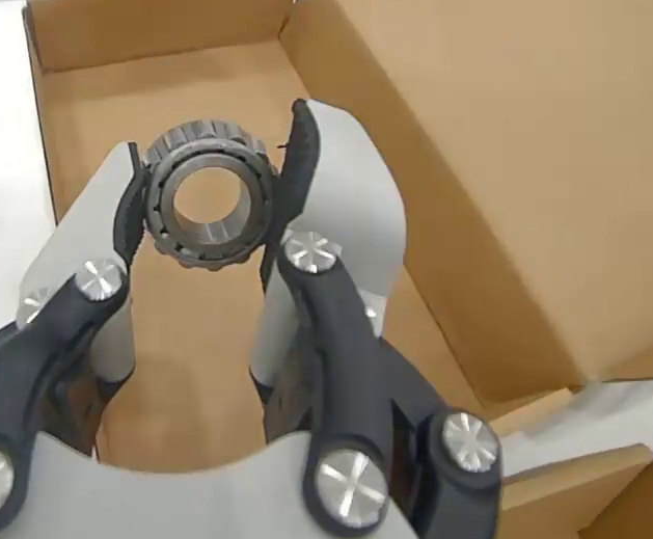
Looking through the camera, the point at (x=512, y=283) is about 285 mm away.
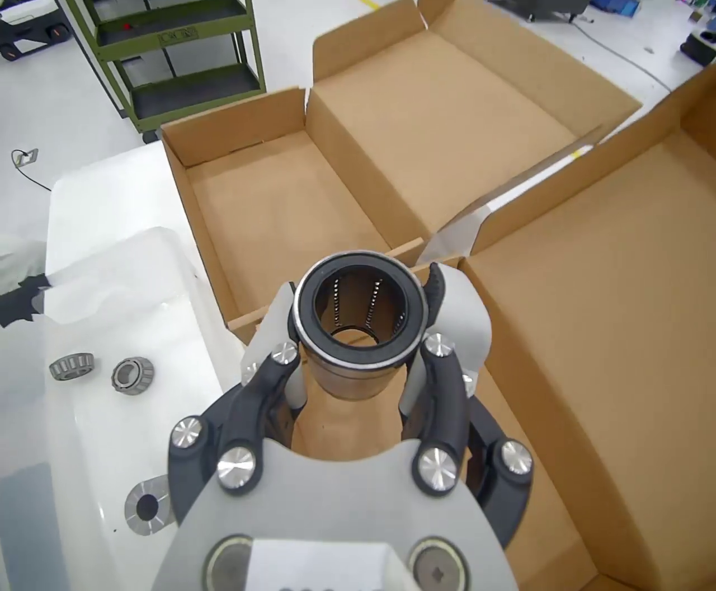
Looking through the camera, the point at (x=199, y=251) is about 262 mm away.
